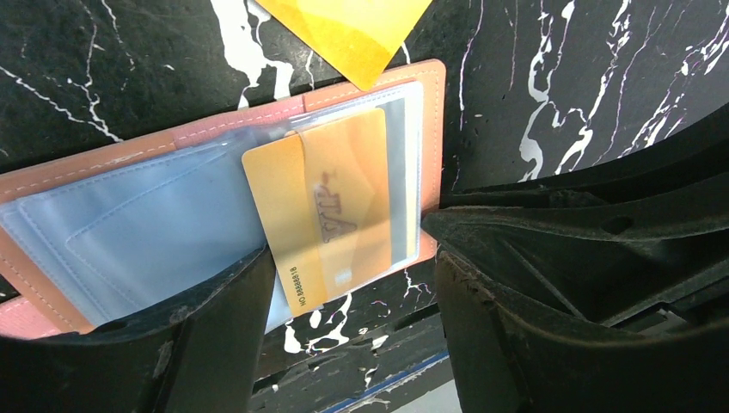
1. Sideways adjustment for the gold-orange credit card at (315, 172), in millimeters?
left by 13
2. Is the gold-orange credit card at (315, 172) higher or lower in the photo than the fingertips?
higher
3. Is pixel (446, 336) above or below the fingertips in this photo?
below
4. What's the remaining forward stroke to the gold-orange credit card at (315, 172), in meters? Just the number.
0.016
